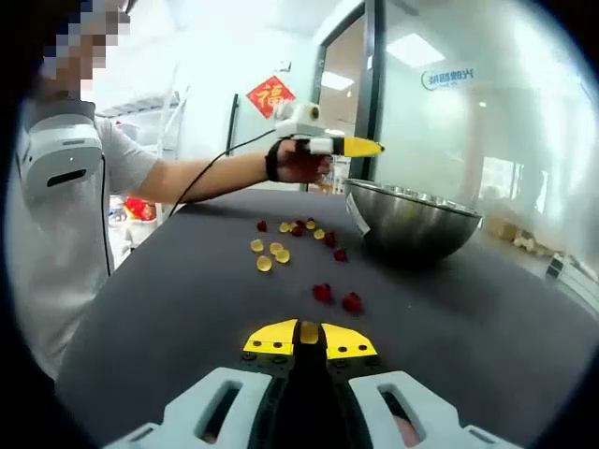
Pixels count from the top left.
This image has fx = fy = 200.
Input: Tell me which of the dark table near (168, 308) and the bowl near (412, 224) is more distant from the lens.
Output: the bowl
Input: If I'm looking through this camera, how far away is the yellow candy near (309, 331)?
Output: approx. 10.4 centimetres
Input: The spot at pixel (314, 294) and the spot at pixel (403, 185): how much farther off is the second one?
Output: approx. 57.6 centimetres
Input: How far into the scene is the spot at pixel (150, 149), counting from the camera?
Output: approx. 113.2 centimetres
Input: ok so the spot at pixel (220, 94) and the spot at pixel (163, 210), which one is further away from the camera in this shot
Output: the spot at pixel (220, 94)
Input: How far apart are the yellow candy near (309, 331) and the bowl near (412, 224) in real space, point to point?
Output: approx. 14.5 centimetres
